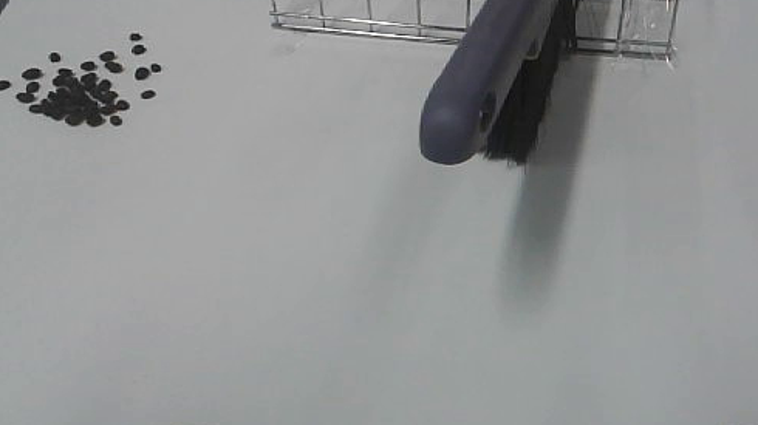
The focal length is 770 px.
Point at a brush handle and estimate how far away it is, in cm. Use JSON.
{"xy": [461, 108], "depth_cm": 32.7}
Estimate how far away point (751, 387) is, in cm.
39.5
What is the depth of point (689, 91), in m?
0.54
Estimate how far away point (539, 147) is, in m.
0.51
